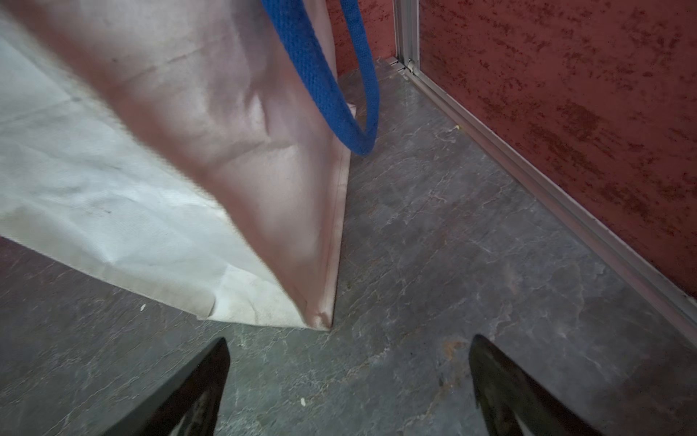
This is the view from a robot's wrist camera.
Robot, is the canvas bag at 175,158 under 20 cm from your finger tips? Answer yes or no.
yes
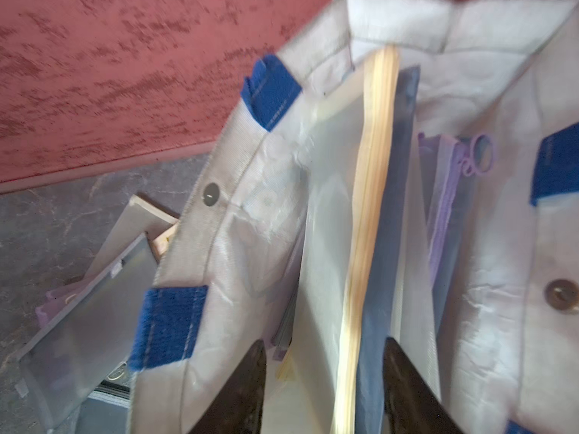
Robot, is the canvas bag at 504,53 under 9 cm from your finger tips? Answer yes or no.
no
